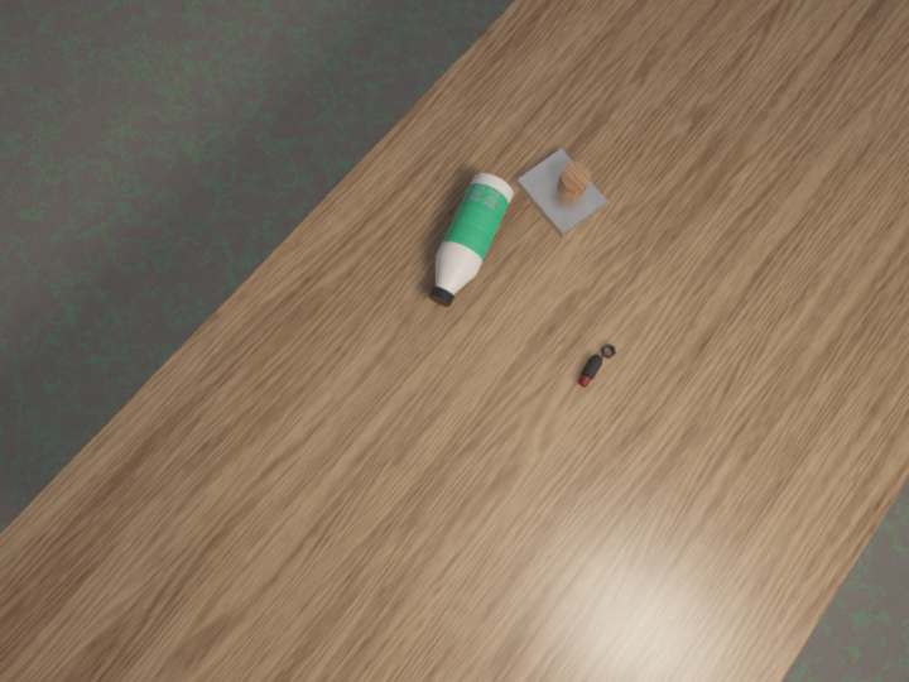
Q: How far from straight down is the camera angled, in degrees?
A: 12
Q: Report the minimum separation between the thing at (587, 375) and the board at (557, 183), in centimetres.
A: 16.1
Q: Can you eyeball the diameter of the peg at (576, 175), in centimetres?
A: 3.9
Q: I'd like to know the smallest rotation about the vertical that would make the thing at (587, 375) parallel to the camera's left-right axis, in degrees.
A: 57
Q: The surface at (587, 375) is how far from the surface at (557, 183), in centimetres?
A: 25.4
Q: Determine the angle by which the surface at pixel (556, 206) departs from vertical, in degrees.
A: 90
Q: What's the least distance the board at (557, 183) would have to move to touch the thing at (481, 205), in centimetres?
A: 2.5
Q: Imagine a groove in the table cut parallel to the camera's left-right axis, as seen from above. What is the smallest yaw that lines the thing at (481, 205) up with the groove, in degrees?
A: 66
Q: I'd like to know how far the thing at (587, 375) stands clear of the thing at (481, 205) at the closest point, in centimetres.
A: 17.5
